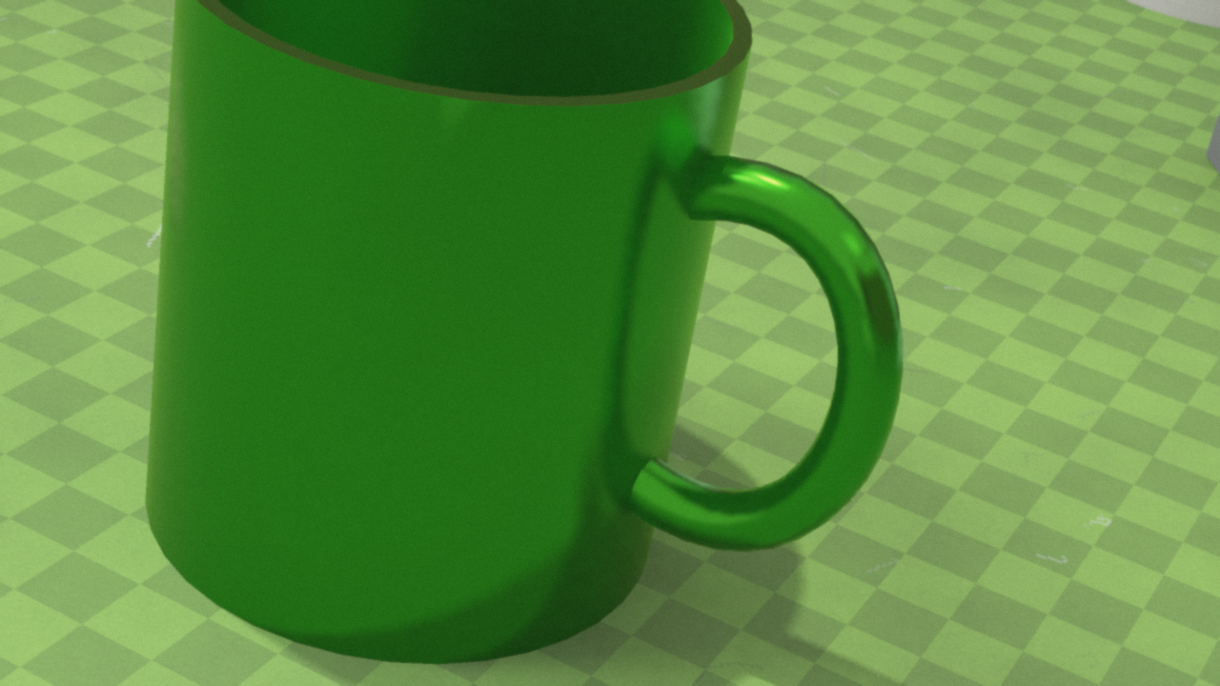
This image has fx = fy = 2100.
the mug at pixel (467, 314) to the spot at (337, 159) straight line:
29 millimetres
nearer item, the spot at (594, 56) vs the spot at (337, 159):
the spot at (337, 159)
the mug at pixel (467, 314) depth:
298 millimetres
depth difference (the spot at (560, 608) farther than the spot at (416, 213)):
45 millimetres
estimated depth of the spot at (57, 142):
468 millimetres
